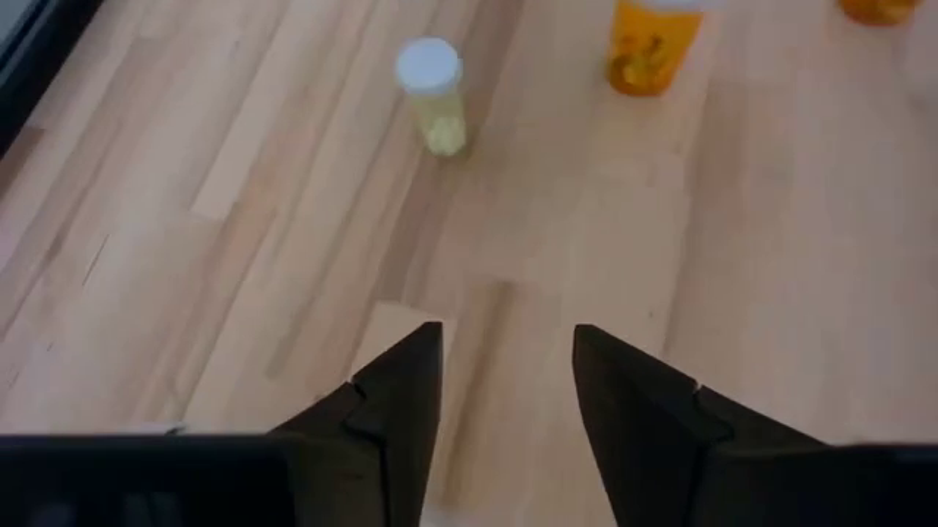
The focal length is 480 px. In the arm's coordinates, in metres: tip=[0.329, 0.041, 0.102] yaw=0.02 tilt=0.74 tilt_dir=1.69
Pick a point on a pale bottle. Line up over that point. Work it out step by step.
Pale bottle: at (428, 88)
Where the gripper would land: (520, 404)
Gap right in the image ~ -0.033 m
Gap up in the image ~ 0.123 m
Image right, in the arm's axes = (cos(yaw), sin(yaw)) = (cos(0.02), sin(0.02)) = (1.000, 0.020)
Image up, in the arm's axes = (-sin(yaw), cos(yaw)) = (-0.020, 1.000)
Move = gap right * image right + gap up * image up = -0.033 * (1.000, 0.020) + 0.123 * (-0.020, 1.000) = (-0.035, 0.122) m
Target = tip + move = (0.329, 0.041) + (-0.035, 0.122) = (0.294, 0.163) m
Length of the move = sqrt((-0.035)**2 + 0.122**2) = 0.127 m
Lined up before moving (within 0.02 m)? 0.127 >= 0.02, so no
